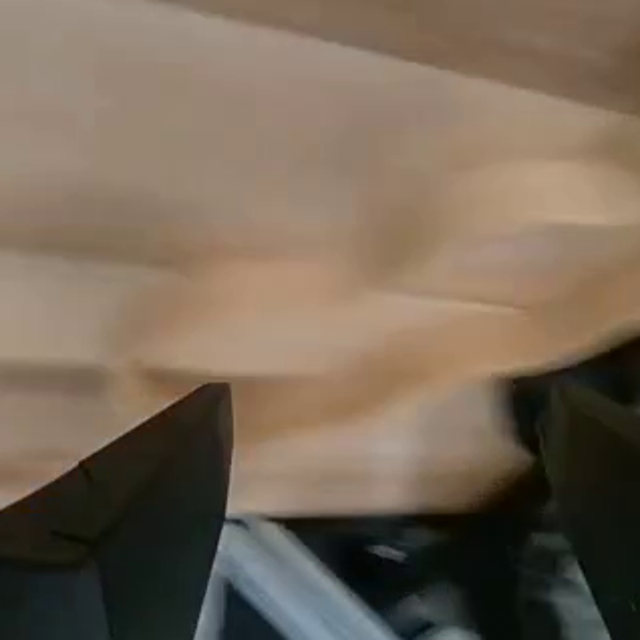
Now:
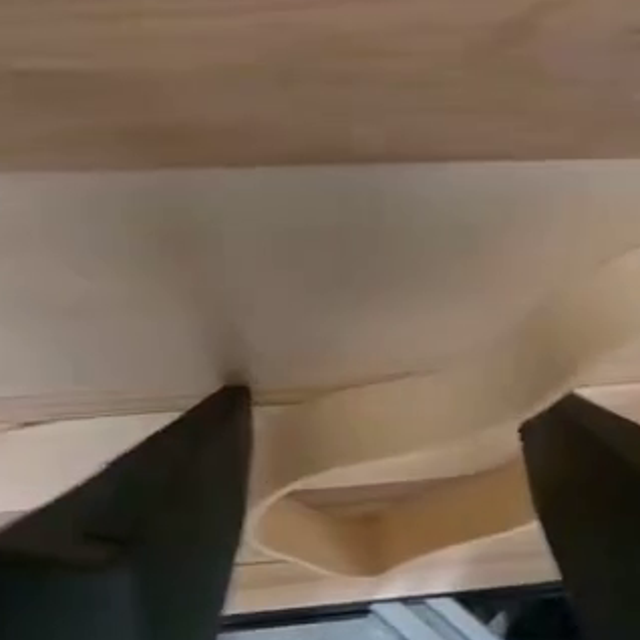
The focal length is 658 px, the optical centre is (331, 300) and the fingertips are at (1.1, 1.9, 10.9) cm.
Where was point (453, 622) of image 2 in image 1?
[285, 556]
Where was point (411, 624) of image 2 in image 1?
[247, 552]
